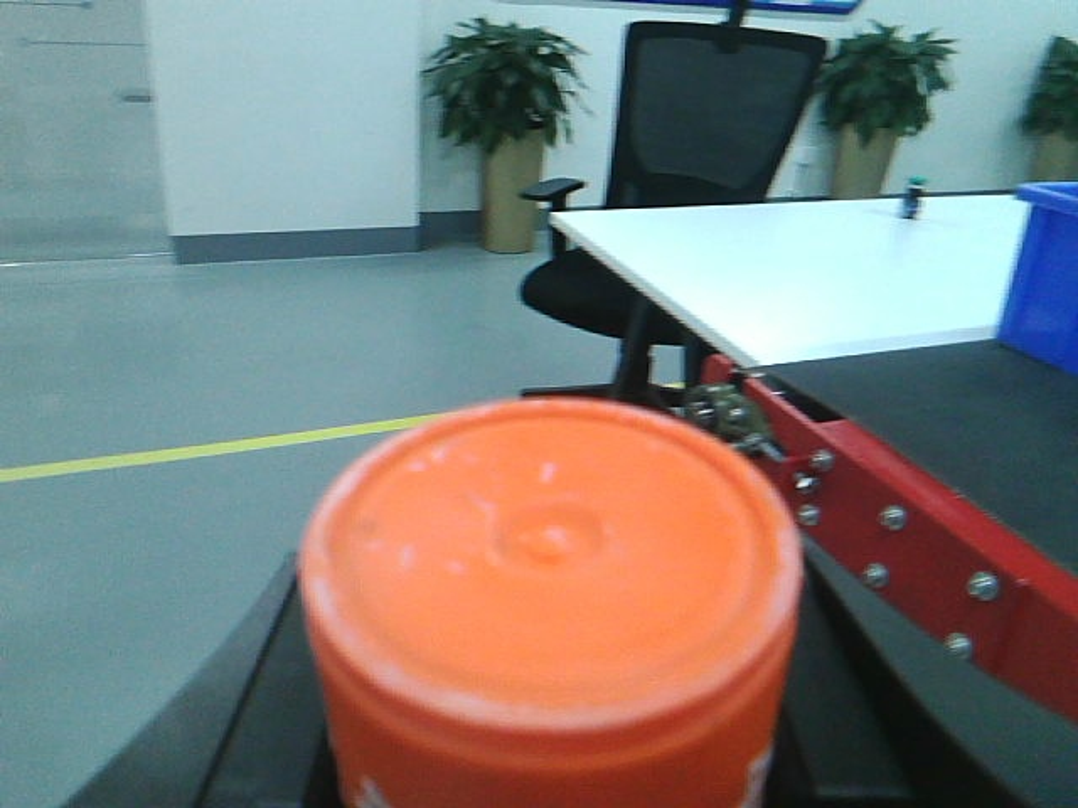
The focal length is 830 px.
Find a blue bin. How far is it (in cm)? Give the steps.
Pixel: (1045, 276)
Edge pixels: (1037, 184), (1037, 359)
Size in the image = 359 - 184 = 175 px
Actual size ≈ 18.9 cm
Distance = focal length · actual size / size in the image = 830 · 18.9 / 175 = 89.6 cm
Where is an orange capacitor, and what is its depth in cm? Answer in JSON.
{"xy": [549, 590], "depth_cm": 7.7}
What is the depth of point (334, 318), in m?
3.240
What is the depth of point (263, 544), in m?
1.924
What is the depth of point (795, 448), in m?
0.800
